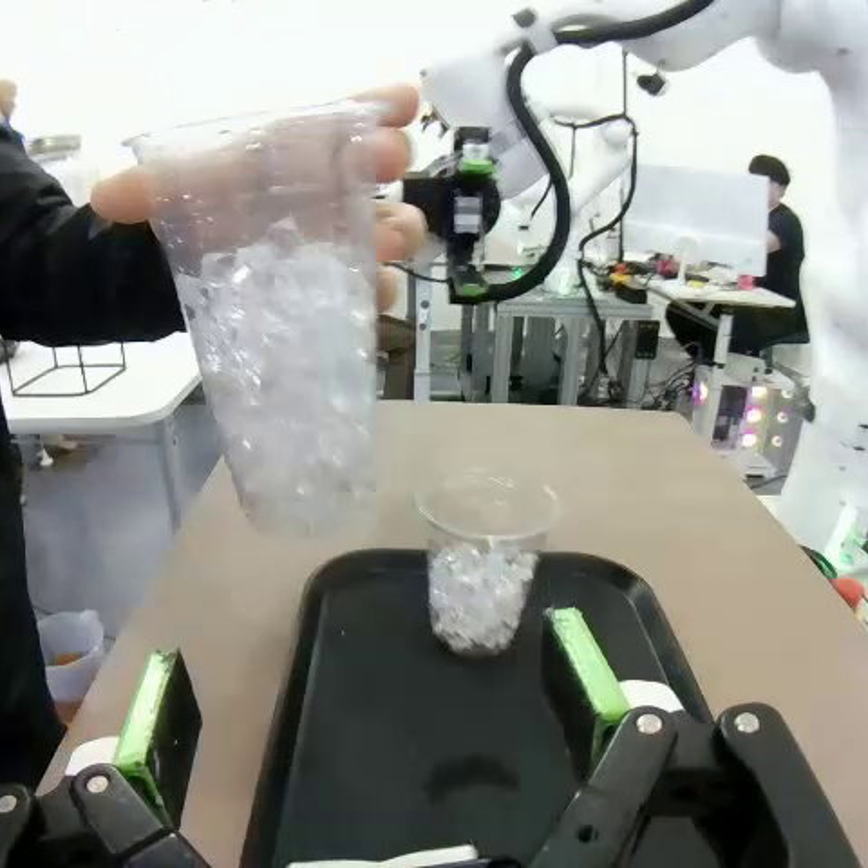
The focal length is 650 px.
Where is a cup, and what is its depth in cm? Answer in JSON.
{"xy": [494, 550], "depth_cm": 37.2}
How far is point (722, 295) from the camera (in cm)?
214.7
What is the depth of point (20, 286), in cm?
39.7
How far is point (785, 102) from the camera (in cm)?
299.7
